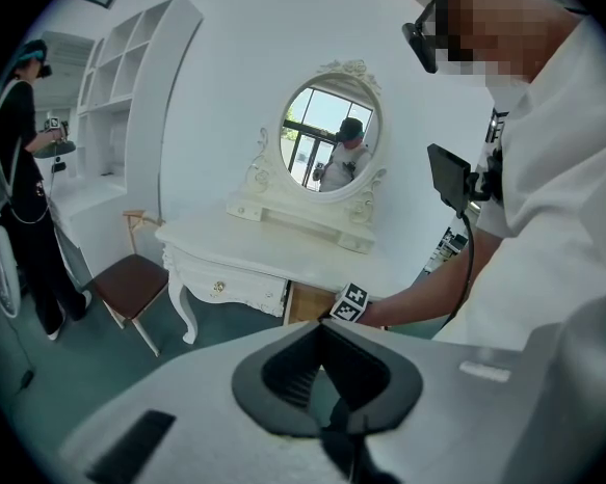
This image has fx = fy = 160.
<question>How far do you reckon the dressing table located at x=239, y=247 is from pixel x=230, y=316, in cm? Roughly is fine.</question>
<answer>Approximately 79 cm</answer>
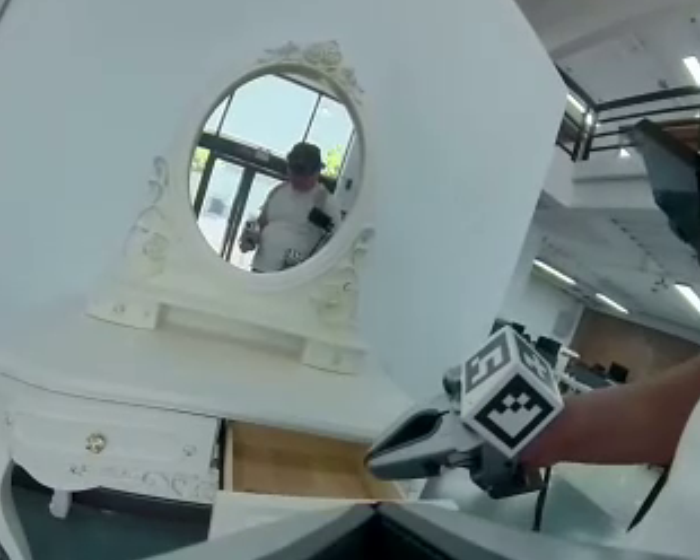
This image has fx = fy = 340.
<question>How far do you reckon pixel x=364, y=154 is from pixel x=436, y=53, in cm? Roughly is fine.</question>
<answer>Approximately 44 cm</answer>
